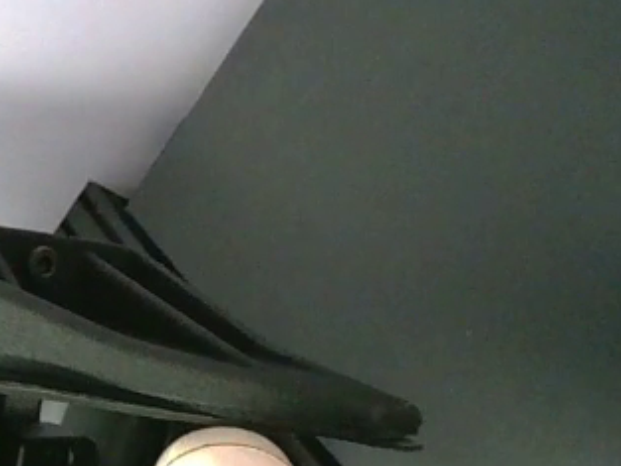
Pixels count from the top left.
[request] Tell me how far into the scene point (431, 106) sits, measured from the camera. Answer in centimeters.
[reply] 50.8 centimeters.
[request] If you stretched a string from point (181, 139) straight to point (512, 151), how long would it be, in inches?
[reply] 11.4 inches.
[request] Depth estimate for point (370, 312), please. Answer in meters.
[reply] 0.480 meters.
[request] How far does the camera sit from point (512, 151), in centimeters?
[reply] 45.9 centimeters.
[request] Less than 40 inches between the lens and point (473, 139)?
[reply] Yes.
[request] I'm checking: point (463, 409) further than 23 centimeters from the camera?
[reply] Yes.
